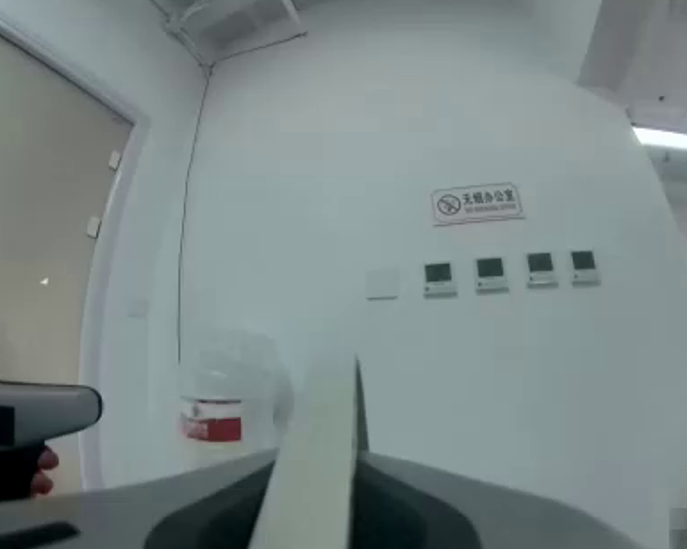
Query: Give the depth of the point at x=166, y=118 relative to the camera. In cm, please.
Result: About 125.8 centimeters from the camera.
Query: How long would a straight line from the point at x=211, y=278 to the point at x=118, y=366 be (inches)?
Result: Looks like 21.6 inches.
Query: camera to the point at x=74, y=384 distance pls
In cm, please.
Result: Looks like 67.4 centimeters.
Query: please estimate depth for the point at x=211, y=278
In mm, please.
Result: Roughly 963 millimeters.
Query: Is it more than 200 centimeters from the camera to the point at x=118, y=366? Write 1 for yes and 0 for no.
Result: 0
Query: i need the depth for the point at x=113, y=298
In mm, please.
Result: I'd estimate 887 millimeters.
